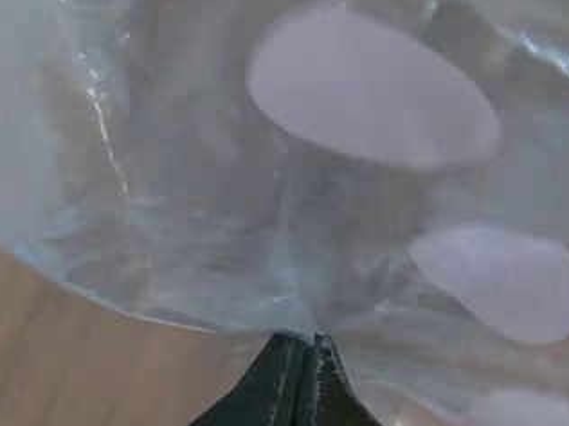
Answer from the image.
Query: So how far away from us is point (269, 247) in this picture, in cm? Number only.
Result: 14.6
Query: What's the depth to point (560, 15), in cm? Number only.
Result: 12.8
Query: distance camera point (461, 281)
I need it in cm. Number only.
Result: 15.1
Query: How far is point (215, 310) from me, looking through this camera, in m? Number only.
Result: 0.152
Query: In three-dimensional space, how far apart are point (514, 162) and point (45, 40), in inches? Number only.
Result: 3.6
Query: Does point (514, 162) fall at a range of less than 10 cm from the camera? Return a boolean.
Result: false
